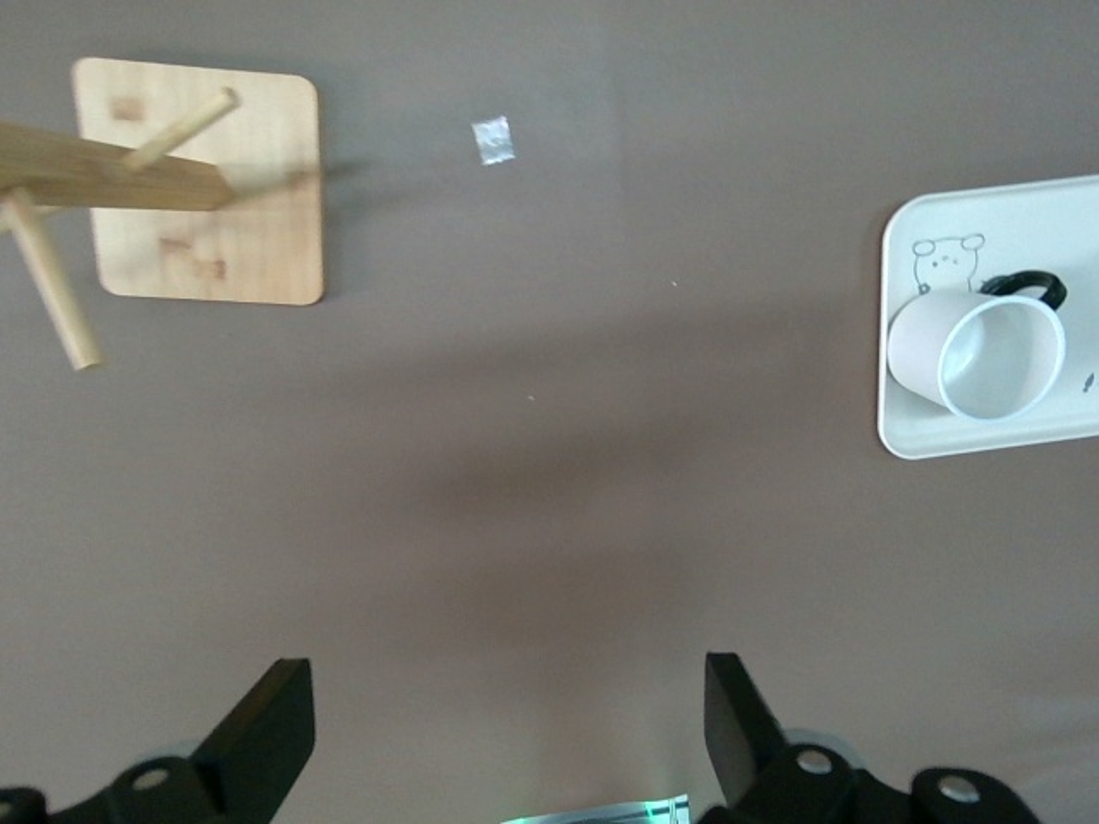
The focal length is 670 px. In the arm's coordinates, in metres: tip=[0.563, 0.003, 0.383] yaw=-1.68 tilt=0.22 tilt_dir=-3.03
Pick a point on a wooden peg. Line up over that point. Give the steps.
Wooden peg: at (28, 227)
Where the gripper would land: (517, 354)
Gap right in the picture ≈ -0.203 m
Gap up in the picture ≈ 0.107 m
Picture right, in the arm's axes = (cos(yaw), sin(yaw)) = (cos(-1.68), sin(-1.68)) = (-0.109, -0.994)
Picture up, in the arm's axes = (-sin(yaw), cos(yaw)) = (0.994, -0.109)
Move = gap right × picture right + gap up × picture up = -0.203 × (-0.109, -0.994) + 0.107 × (0.994, -0.109) = (0.128, 0.190) m
New position = tip + move = (0.563, 0.003) + (0.128, 0.190) = (0.691, 0.193) m
Length of the move = √(0.128² + 0.190²) = 0.229 m
Lined up already (within 0.02 m)? 0.229 ≥ 0.02, so no
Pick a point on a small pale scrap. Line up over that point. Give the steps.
Small pale scrap: at (493, 133)
Where the gripper would land: (517, 354)
Gap right in the picture ≈ -0.012 m
Gap up in the picture ≈ 0.165 m
Picture right, in the arm's axes = (cos(yaw), sin(yaw)) = (cos(-1.68), sin(-1.68)) = (-0.109, -0.994)
Picture up, in the arm's axes = (-sin(yaw), cos(yaw)) = (0.994, -0.109)
Move = gap right × picture right + gap up × picture up = -0.012 × (-0.109, -0.994) + 0.165 × (0.994, -0.109) = (0.165, -0.006) m
New position = tip + move = (0.563, 0.003) + (0.165, -0.006) = (0.728, -0.003) m
Length of the move = √(0.165² + (-0.006)²) = 0.165 m
Lined up already (within 0.02 m)? 0.165 ≥ 0.02, so no
